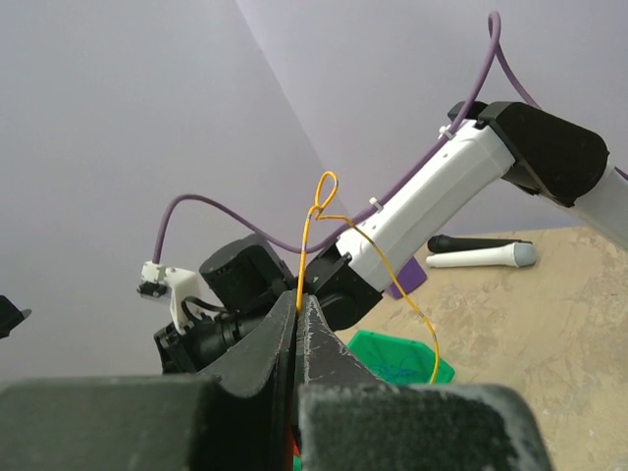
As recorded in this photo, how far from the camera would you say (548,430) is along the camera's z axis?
0.490 metres

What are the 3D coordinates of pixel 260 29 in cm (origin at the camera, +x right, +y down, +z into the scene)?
(-15.5, -54.3, 98.8)

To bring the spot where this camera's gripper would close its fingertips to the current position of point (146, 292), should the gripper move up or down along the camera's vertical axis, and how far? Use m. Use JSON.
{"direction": "down", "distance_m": 0.031}

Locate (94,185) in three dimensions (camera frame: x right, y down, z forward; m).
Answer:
(-0.426, -0.100, 0.716)

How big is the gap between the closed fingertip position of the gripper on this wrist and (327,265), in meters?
0.238

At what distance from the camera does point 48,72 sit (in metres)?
0.679

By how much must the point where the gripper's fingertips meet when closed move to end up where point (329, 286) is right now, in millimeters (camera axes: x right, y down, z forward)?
(17, 20, 216)

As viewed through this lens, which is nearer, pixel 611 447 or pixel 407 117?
pixel 611 447

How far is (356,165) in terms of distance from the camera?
1.066m

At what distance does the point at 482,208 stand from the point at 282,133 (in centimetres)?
55.3

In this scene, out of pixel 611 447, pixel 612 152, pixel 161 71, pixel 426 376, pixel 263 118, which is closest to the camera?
pixel 611 447

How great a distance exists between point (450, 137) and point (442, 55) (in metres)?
0.510

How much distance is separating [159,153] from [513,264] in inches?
30.07

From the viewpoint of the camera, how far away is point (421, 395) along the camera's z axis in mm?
33

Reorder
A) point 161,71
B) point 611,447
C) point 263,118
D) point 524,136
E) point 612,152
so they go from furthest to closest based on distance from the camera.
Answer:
point 263,118, point 161,71, point 612,152, point 611,447, point 524,136

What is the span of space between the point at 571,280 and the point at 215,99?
2.759 ft

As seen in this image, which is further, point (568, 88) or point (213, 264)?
point (568, 88)

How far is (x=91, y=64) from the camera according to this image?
729mm

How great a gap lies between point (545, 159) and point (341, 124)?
0.730 m

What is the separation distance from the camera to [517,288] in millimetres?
722

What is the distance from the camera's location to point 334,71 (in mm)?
934

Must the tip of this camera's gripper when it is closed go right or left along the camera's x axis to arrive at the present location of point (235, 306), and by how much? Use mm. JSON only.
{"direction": "left", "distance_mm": 72}

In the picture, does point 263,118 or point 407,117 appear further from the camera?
point 263,118

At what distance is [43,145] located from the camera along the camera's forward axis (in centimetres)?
66.4

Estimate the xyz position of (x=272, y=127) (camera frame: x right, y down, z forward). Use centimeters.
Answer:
(-12.8, -29.8, 102.2)

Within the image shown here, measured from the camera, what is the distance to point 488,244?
2.714ft

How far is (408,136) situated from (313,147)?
308 mm
